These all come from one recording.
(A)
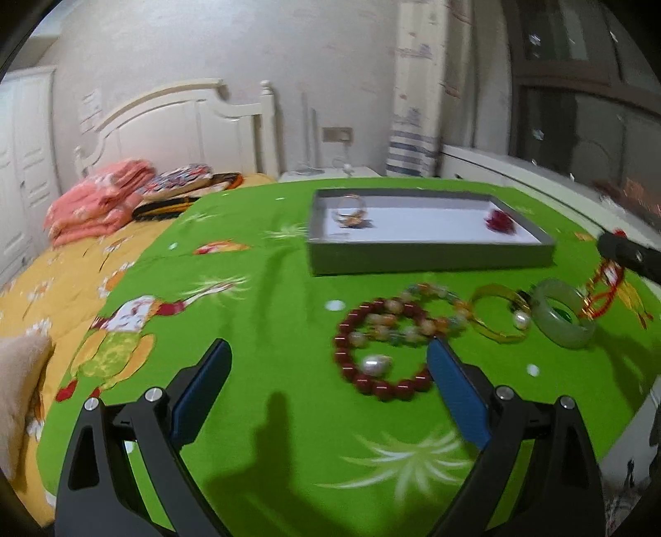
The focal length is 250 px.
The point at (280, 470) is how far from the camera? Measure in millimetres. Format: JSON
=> {"answer_mm": 96}
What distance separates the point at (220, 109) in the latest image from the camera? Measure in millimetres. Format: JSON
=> {"answer_mm": 1107}
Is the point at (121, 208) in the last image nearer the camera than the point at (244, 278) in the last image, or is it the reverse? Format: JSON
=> {"answer": "point at (244, 278) in the last image"}
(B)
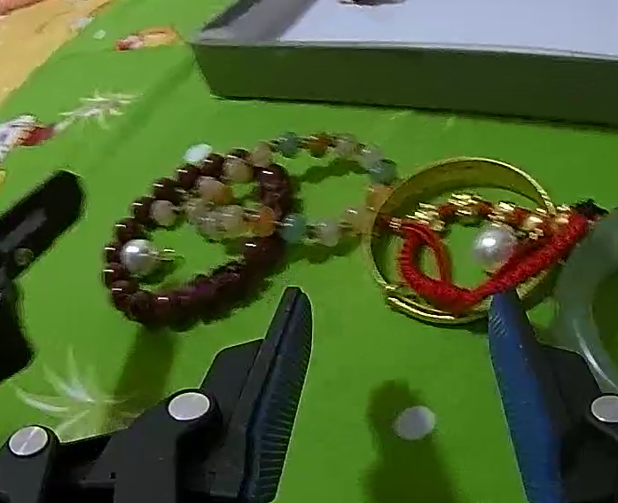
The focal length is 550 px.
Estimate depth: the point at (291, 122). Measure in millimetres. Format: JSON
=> {"answer_mm": 238}
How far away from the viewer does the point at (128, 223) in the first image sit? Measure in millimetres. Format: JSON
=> {"answer_mm": 944}
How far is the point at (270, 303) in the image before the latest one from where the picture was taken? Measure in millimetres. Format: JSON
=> {"answer_mm": 201}
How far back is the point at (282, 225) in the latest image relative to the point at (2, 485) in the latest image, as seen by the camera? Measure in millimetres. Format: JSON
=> {"answer_mm": 120}
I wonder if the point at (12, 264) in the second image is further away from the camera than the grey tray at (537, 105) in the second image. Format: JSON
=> {"answer": false}
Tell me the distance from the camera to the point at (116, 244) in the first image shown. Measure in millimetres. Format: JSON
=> {"answer_mm": 732}
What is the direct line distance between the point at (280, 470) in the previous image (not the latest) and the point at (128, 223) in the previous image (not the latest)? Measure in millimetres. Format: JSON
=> {"answer_mm": 1321}
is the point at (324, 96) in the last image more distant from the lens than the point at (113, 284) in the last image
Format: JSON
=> {"answer": true}
